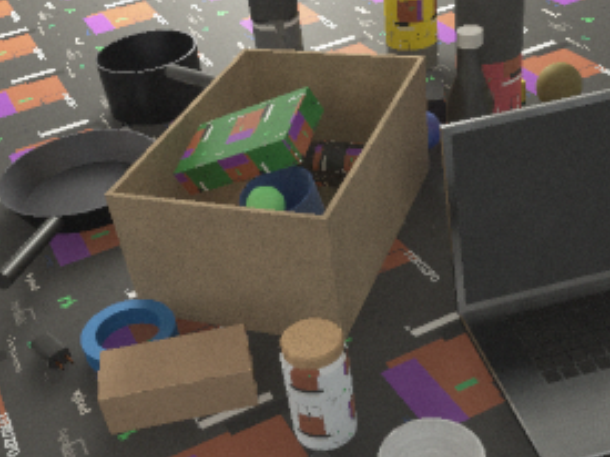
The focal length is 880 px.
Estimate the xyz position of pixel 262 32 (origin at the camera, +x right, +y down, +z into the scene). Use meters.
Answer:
(-0.065, -0.302, 1.394)

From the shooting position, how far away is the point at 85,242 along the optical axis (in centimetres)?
121.1

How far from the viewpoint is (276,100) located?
1.043 metres

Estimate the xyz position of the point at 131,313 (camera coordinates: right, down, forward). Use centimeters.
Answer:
(-20.6, 10.2, 104.3)

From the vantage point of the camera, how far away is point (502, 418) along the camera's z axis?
85.7cm

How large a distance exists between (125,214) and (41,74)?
838 millimetres

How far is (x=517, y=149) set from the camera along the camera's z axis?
3.001ft

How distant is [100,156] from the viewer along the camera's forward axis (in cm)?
138.7

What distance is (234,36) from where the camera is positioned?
5.725ft

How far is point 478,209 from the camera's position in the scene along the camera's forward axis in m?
0.932

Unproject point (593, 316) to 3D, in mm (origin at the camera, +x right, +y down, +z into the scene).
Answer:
(313, 96, 944)

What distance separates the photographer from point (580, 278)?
990mm

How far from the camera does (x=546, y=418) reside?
834 millimetres
